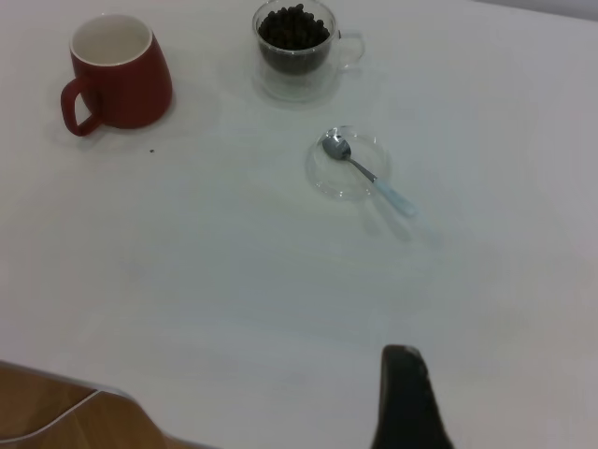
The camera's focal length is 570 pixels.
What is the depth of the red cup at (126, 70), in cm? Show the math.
True size ≈ 8.7 cm
Opposite edges: (76, 78), (165, 64)
Size in pixels = √((165 - 76)² + (78 - 64)²) = 90 px
Distance from the camera = focal length · true size / size in pixels = 570 · 8.7 / 90 = 55.1 cm
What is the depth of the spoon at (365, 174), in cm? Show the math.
True size ≈ 12.3 cm
Opposite edges: (326, 137), (410, 217)
Size in pixels = √((410 - 326)² + (217 - 137)²) = 116 px
Distance from the camera = focal length · true size / size in pixels = 570 · 12.3 / 116 = 60.4 cm
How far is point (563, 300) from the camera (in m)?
0.50
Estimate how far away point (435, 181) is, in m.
0.57
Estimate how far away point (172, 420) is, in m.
0.45
